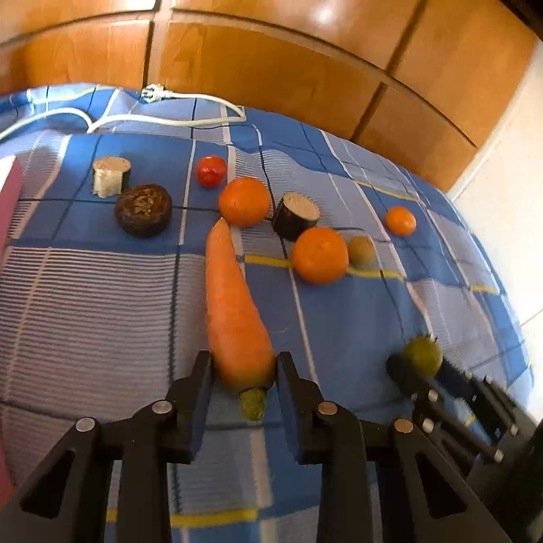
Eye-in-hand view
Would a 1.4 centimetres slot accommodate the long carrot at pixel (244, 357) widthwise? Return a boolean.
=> false
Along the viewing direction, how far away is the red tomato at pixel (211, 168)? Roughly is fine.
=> 0.19 metres
